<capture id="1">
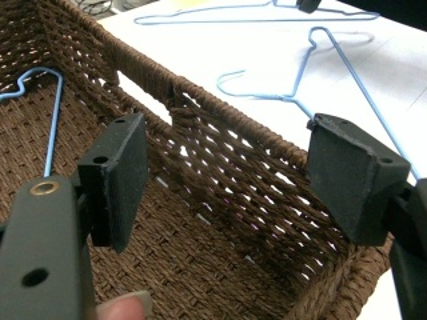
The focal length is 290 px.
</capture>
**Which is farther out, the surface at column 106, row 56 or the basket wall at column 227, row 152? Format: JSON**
{"value": "surface at column 106, row 56"}

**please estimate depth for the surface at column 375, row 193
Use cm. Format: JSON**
{"value_cm": 8.0}

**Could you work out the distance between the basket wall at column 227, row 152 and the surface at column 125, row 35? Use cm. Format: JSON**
{"value_cm": 34.7}

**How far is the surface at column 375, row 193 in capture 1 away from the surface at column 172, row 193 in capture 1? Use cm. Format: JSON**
{"value_cm": 19.7}

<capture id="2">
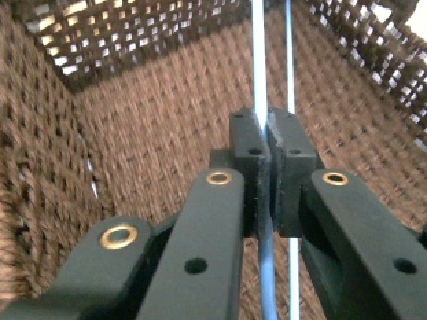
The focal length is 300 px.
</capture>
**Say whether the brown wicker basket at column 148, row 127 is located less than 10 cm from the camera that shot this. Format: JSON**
{"value": false}

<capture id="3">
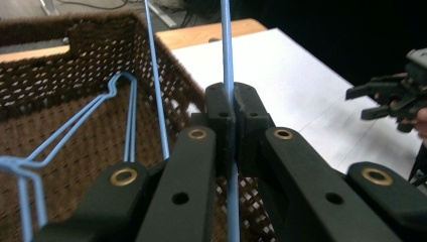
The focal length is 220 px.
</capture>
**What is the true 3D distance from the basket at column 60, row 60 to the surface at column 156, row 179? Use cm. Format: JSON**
{"value_cm": 30.0}

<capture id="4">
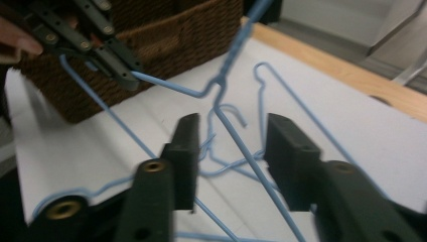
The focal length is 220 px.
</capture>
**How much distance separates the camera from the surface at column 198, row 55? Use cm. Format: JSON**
{"value_cm": 43.1}

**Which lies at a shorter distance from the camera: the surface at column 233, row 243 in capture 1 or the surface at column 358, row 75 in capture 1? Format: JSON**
{"value": "surface at column 233, row 243 in capture 1"}

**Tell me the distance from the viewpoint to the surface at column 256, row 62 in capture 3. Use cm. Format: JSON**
{"value_cm": 54.1}

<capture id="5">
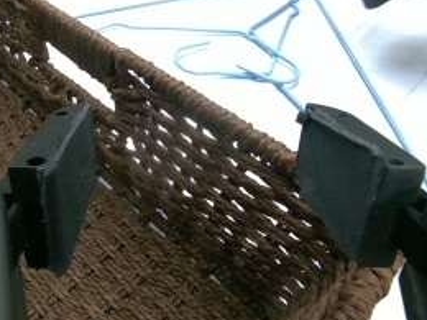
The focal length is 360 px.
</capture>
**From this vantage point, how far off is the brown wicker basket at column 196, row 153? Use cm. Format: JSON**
{"value_cm": 17.4}

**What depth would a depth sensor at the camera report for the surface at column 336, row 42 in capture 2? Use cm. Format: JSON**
{"value_cm": 27.5}

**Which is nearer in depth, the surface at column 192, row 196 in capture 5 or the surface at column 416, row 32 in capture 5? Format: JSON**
{"value": "surface at column 192, row 196 in capture 5"}

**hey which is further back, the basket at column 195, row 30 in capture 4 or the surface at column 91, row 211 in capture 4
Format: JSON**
{"value": "basket at column 195, row 30 in capture 4"}

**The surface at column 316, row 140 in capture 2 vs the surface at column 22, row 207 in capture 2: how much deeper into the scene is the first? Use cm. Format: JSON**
{"value_cm": 11.1}

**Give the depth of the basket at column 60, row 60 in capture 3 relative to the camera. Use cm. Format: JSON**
{"value_cm": 28.7}

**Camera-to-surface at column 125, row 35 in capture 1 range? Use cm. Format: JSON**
{"value_cm": 44.0}

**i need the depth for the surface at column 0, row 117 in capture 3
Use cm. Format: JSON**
{"value_cm": 27.3}

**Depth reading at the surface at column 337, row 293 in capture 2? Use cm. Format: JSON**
{"value_cm": 6.6}

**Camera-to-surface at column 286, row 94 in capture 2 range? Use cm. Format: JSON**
{"value_cm": 25.8}

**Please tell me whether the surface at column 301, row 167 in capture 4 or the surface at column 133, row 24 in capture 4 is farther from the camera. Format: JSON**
{"value": "surface at column 133, row 24 in capture 4"}

